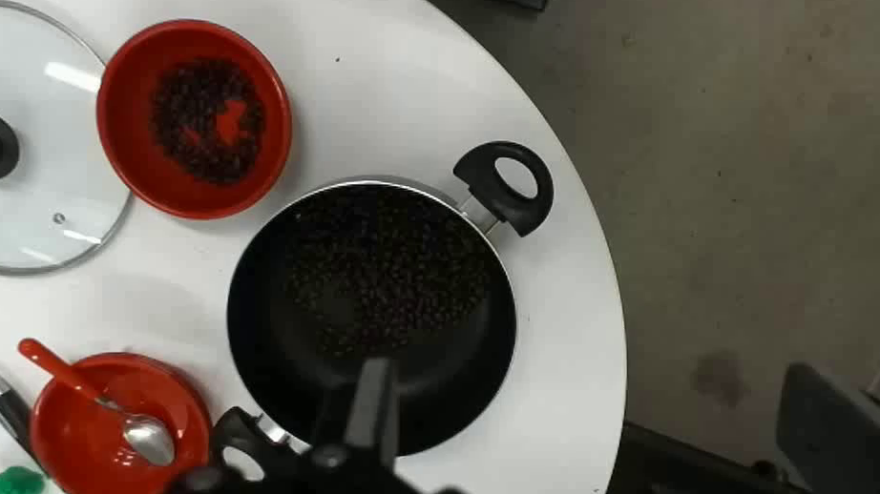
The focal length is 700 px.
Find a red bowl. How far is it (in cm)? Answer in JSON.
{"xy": [120, 149], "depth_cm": 59.2}
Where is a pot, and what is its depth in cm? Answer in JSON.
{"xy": [448, 382], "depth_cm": 67.0}
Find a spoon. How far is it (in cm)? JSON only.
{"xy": [148, 440], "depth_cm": 68.3}
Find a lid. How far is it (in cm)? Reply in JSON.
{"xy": [38, 154], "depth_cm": 63.6}
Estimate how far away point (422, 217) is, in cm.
64.1
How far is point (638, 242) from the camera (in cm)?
144.5
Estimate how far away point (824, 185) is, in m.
1.412
